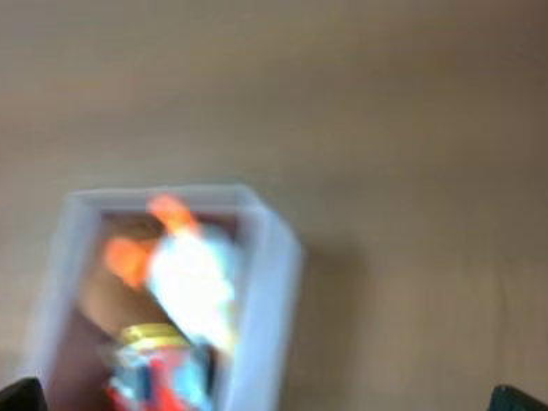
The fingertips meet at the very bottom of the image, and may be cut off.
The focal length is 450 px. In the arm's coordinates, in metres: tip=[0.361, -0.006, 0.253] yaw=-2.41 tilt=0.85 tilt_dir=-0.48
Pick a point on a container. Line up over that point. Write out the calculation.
Container: at (67, 338)
Going straight down, the gripper lands at: (410, 402)
Gap right in the picture ≈ -0.290 m
Gap up in the picture ≈ 0.052 m
Picture right, in the arm's axes = (cos(yaw), sin(yaw)) = (cos(-2.41), sin(-2.41)) = (-0.744, -0.668)
Picture up, in the arm's axes = (-sin(yaw), cos(yaw)) = (0.668, -0.744)
Move = gap right * picture right + gap up * picture up = -0.290 * (-0.744, -0.668) + 0.052 * (0.668, -0.744) = (0.250, 0.155) m
Target = tip + move = (0.361, -0.006) + (0.250, 0.155) = (0.611, 0.149) m
Distance to move = sqrt(0.250^2 + 0.155^2) = 0.294 m
Lined up before moving (within 0.02 m)? 0.294 >= 0.02, so no
